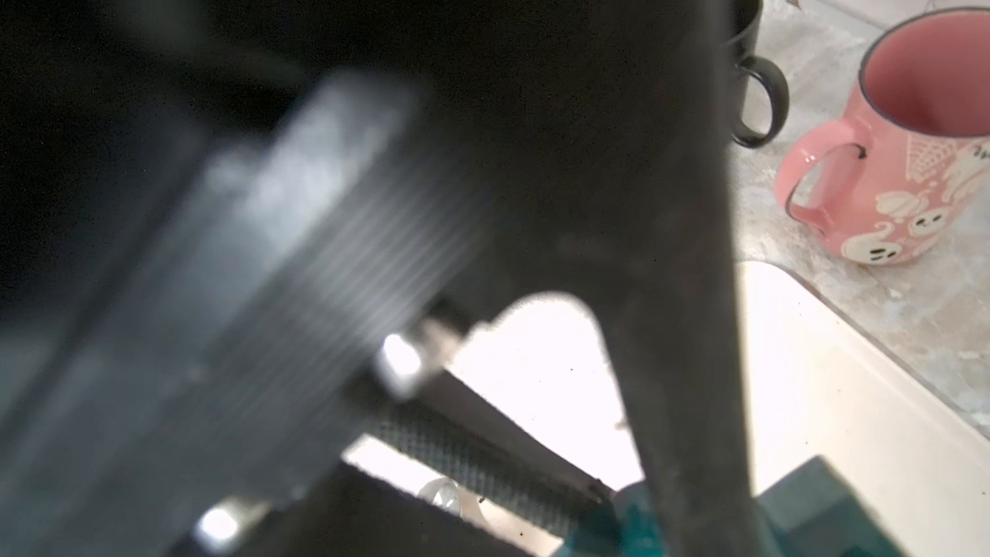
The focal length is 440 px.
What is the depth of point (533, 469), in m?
0.087
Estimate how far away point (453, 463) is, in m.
0.084
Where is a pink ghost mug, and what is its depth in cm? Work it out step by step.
Position in the image: (964, 72)
Endpoints: (859, 72), (984, 180)
Span in pixels = √((984 − 859)² + (180 − 72)²) = 165 px
Actual span ≈ 8.7 cm
Depth = focal length × actual span / span in pixels = 440 × 8.7 / 165 = 23.2 cm
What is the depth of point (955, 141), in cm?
22.1
